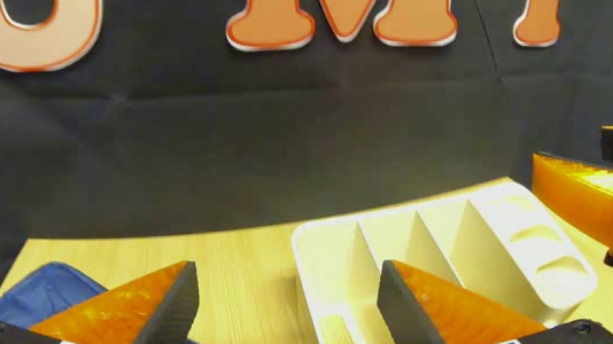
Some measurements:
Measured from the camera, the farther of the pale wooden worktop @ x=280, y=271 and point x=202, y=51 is the pale wooden worktop @ x=280, y=271.
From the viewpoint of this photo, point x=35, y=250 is 58cm away.
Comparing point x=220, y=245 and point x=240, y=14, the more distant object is point x=220, y=245.
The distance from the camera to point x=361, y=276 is 48cm.
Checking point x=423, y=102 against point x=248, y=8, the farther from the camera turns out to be point x=423, y=102.
